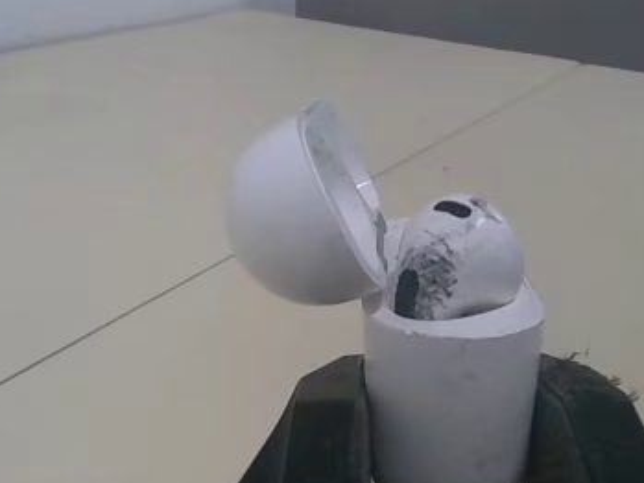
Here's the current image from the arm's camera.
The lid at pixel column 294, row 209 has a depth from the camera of 0.073 metres.
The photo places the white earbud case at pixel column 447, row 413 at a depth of 0.073 metres.
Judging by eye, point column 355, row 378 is 0.080 metres from the camera.
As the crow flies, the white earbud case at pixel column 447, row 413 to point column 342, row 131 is 0.033 metres.
